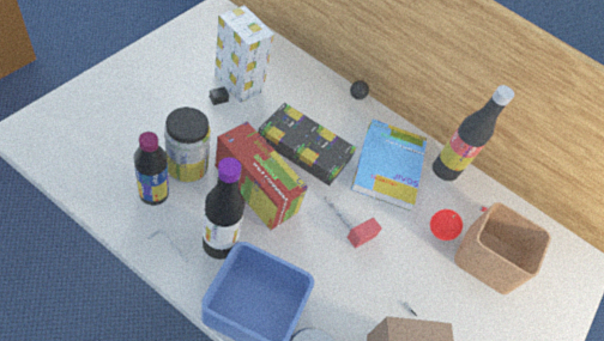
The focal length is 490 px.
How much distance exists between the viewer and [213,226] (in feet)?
2.422

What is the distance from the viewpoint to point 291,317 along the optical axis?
2.585ft

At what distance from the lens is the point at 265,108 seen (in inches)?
41.21

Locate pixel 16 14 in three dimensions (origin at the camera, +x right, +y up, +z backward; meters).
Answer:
(-0.950, 0.514, -1.640)

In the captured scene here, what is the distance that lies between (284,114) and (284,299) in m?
0.382

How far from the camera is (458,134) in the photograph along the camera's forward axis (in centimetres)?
95.0

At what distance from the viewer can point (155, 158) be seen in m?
0.767

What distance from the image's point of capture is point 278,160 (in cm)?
85.8

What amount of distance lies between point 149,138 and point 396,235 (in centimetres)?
48.1

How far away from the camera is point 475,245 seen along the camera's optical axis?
2.817ft

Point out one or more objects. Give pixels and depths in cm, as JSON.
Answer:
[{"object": "book", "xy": [390, 165], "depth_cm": 99.5}, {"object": "box", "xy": [261, 175], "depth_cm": 83.3}, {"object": "bottle", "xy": [151, 170], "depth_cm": 77.4}, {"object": "jar", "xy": [187, 144], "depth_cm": 80.9}]

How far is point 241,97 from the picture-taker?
3.372ft

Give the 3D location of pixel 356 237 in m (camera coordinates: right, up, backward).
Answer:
(0.096, -0.120, -0.872)
